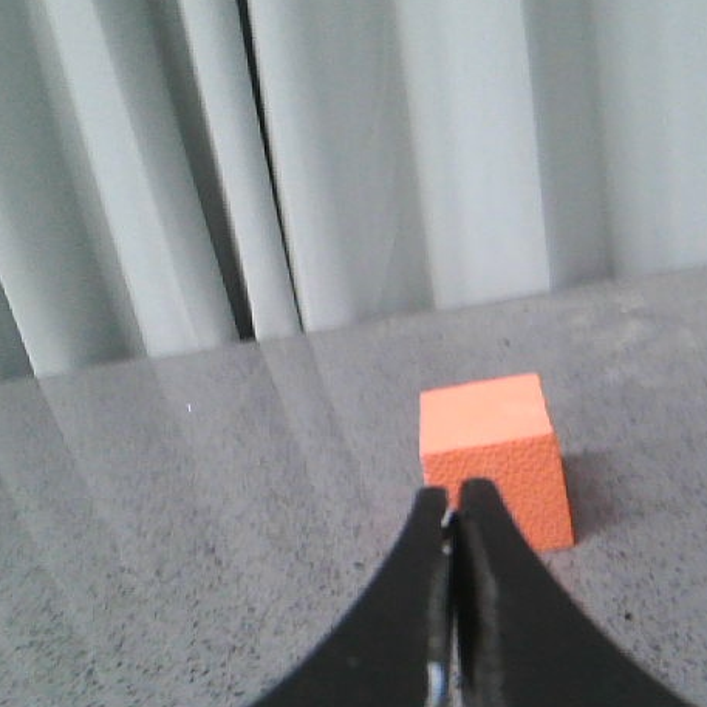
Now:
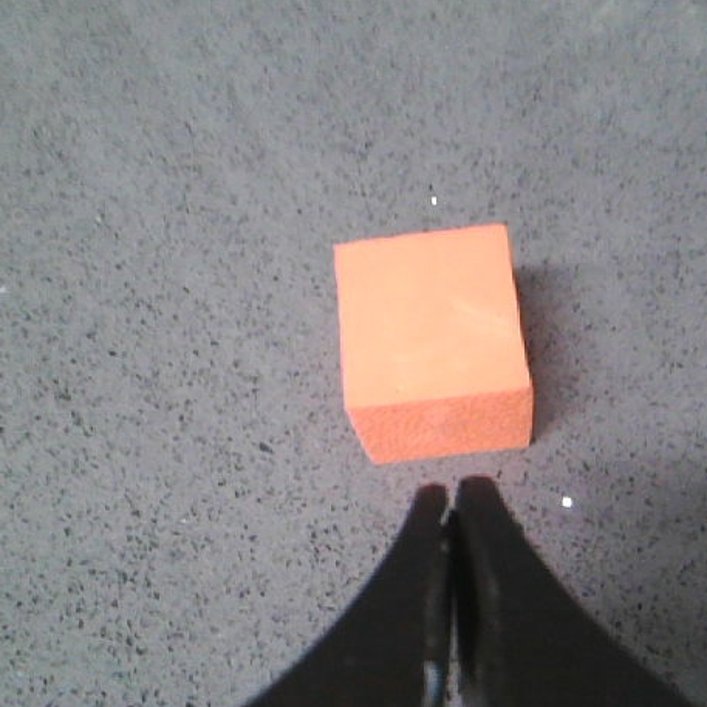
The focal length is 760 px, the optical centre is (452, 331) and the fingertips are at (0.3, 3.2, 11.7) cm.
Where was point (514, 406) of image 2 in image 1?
[546, 461]
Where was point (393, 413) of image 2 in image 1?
[456, 465]
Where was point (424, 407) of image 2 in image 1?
[477, 458]
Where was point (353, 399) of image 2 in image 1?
[426, 449]
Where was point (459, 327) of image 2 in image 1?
[503, 413]
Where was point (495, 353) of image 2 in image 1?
[529, 420]
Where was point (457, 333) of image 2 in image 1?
[502, 415]
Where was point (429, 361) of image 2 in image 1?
[481, 428]
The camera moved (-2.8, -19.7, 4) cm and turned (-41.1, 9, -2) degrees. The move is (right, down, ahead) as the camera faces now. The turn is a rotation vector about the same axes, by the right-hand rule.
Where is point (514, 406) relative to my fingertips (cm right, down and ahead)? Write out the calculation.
Same point in image 1: (546, 461)
Lens distortion: small
Corrected for the turn = (546, 461) rotated by (41.1, -9, 2) degrees = (431, -131)
Disparity in y = -131 − 406 = -537 px
Pixels from centre = -131 − 331 = -462 px
Depth = (focal length × move down − pixels from centre × move ahead) ÷ disparity = (760 × (-19.7) − (-462) × 4) ÷ (-537) = (-14972 − (-1848)) ÷ (-537) = -13124 ÷ (-537) = 24.4 cm
Right of the camera = (x − centre x) × depth ÷ focal length = (514 − 452) × 24.4 ÷ 760 = 2.0 cm
Down from the camera = (y − centre y) × depth ÷ focal length = (406 − 331) × 24.4 ÷ 760 = 2.4 cm
From the fingertips = (right, down, depth) − fingertips = (2.0, 2.4, 24.4) − (0.3, 3.2, 11.7) = (1.7, -0.8, 12.7) cm
Is that point where the fingertips would close? no
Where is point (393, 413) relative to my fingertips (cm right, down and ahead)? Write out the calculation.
Same point in image 1: (456, 465)
Lens distortion: small
Corrected for the turn = (456, 465) rotated by (41.1, -9, 2) degrees = (327, -133)
Disparity in y = -133 − 413 = -546 px
Pixels from centre = -133 − 331 = -464 px
Depth = (focal length × move down − pixels from centre × move ahead) ÷ disparity = (760 × (-19.7) − (-464) × 4) ÷ (-546) = (-14972 − (-1856)) ÷ (-546) = -13116 ÷ (-546) = 24.0 cm
Right of the camera = (x − centre x) × depth ÷ focal length = (393 − 452) × 24.0 ÷ 760 = -1.9 cm
Down from the camera = (y − centre y) × depth ÷ focal length = (413 − 331) × 24.0 ÷ 760 = 2.6 cm
From the fingertips = (right, down, depth) − fingertips = (-1.9, 2.6, 24.0) − (0.3, 3.2, 11.7) = (-2.2, -0.6, 12.3) cm
Is that point where the fingertips would close? no
